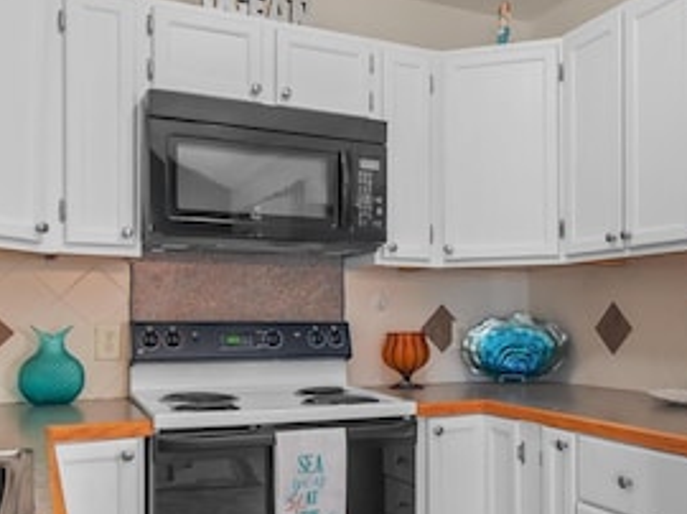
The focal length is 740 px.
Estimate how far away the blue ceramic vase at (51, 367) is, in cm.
230.9
